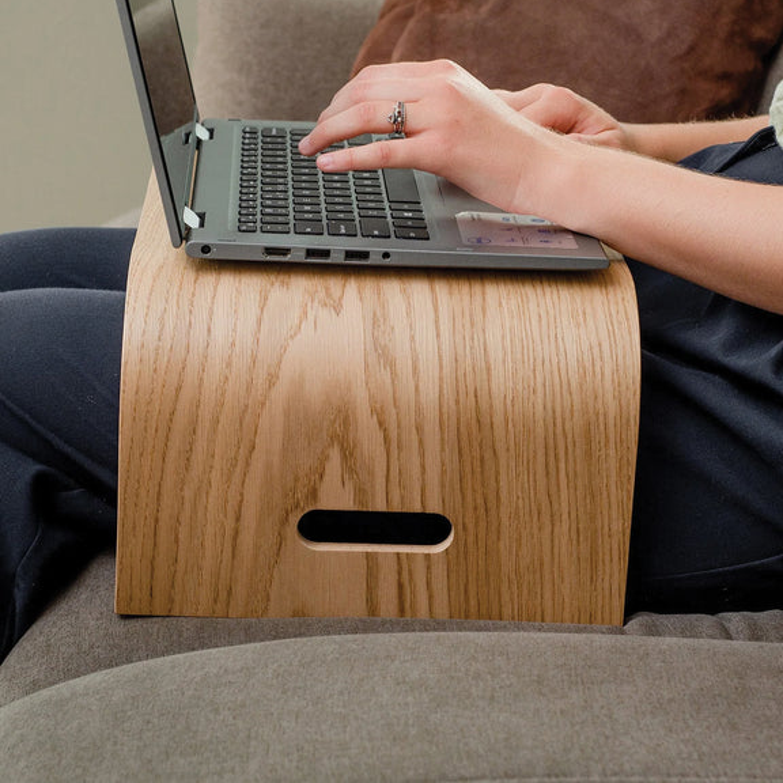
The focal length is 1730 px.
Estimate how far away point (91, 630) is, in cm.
85.8
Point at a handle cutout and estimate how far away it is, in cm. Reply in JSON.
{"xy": [375, 530], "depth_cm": 90.9}
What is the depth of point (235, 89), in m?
1.517
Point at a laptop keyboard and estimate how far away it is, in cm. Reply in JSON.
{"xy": [320, 193], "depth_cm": 93.0}
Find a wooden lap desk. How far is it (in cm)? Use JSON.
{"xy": [373, 438], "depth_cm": 83.0}
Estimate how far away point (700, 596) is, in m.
0.908
